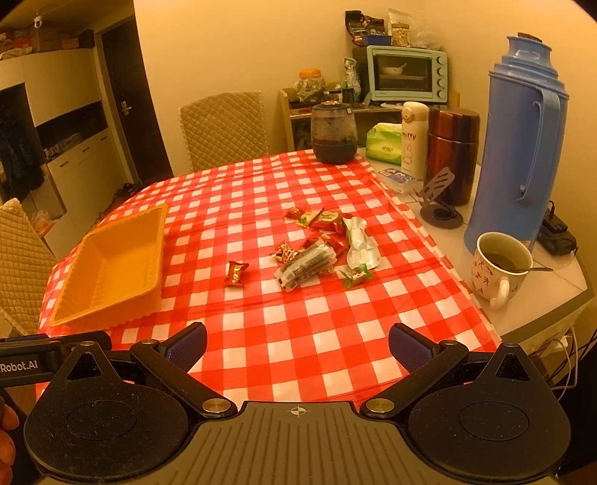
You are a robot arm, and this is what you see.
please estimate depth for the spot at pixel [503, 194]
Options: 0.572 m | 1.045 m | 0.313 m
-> 0.313 m
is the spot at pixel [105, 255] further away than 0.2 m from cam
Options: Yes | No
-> Yes
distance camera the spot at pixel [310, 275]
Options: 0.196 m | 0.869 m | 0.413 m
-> 0.413 m
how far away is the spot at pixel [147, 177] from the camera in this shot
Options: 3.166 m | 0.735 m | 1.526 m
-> 3.166 m
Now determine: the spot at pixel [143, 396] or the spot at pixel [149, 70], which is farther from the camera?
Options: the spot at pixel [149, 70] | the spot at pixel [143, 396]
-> the spot at pixel [149, 70]
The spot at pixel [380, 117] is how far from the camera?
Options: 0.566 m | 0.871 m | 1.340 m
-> 1.340 m
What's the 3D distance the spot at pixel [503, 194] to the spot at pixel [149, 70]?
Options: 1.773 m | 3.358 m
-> 1.773 m
